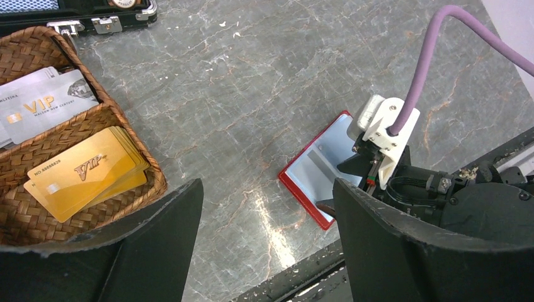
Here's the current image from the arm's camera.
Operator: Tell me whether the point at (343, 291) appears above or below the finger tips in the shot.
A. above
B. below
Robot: B
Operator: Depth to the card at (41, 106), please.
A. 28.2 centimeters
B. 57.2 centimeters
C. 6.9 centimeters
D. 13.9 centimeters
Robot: A
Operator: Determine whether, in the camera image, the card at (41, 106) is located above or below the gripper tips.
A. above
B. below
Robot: A
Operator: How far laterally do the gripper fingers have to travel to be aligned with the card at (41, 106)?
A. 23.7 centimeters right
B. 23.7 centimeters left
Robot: B
